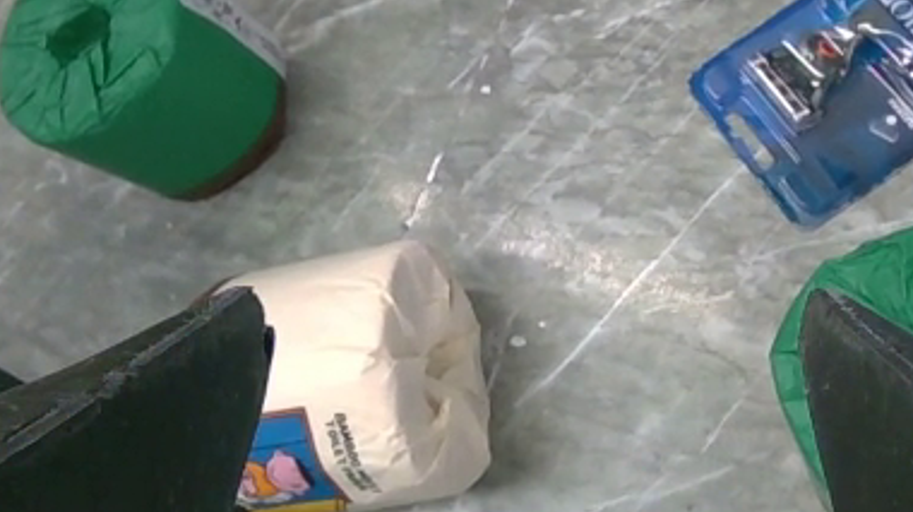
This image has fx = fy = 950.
Prompt: Would the cream-wrapped roll located at [378, 407] have to move left to line up with the gripper? Write 1 for yes and 0 for no.
Response: 0

Prompt: To open up space between the gripper and the green roll located at [130, 70], which way should the gripper move sideways?
Response: Right.

Prompt: For the cream-wrapped roll located at [378, 407] to reach the green roll located at [130, 70], which vertical direction in the image does it need to move?
Response: Up.

